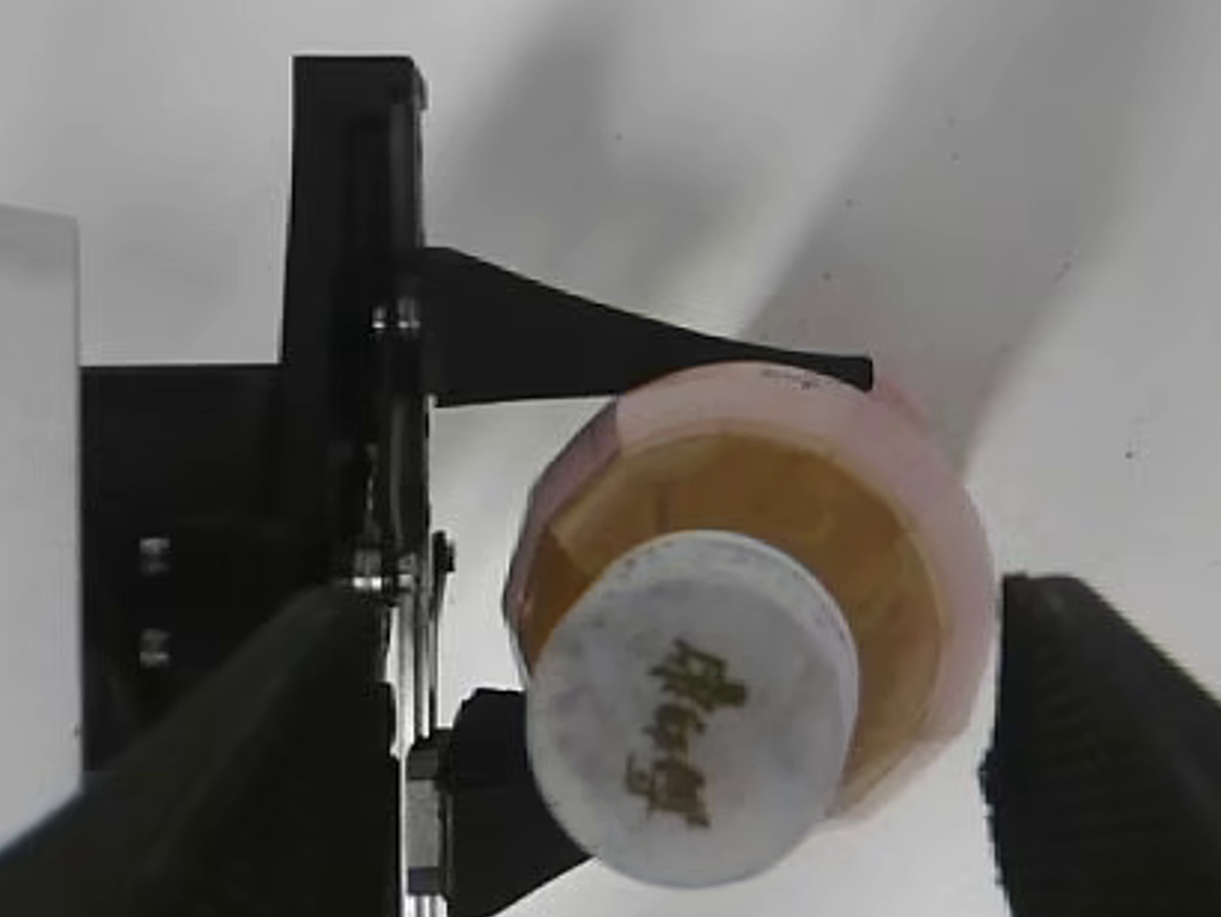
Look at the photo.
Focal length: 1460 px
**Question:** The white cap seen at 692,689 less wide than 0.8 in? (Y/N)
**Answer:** N

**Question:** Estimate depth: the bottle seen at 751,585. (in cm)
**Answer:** Approximately 13.2 cm

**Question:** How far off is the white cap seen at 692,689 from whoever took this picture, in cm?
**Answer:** Approximately 12.9 cm

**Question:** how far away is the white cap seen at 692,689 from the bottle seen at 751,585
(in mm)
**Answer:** Approximately 11 mm

